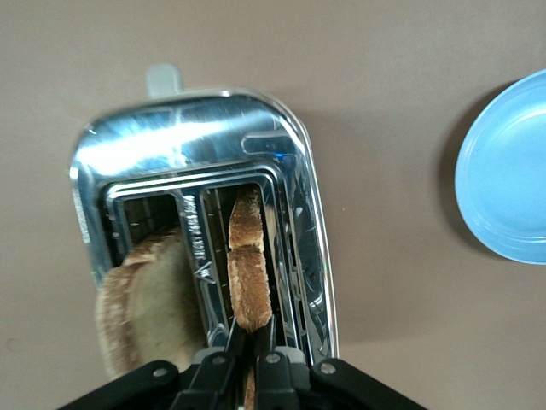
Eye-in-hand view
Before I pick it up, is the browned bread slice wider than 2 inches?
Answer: Nope.
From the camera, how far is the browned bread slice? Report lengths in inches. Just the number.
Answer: 6.1
